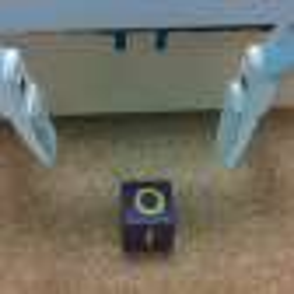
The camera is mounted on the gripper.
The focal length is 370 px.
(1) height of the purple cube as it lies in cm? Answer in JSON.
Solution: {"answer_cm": 3.4}
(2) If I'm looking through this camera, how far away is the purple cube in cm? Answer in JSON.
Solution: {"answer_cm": 23.7}
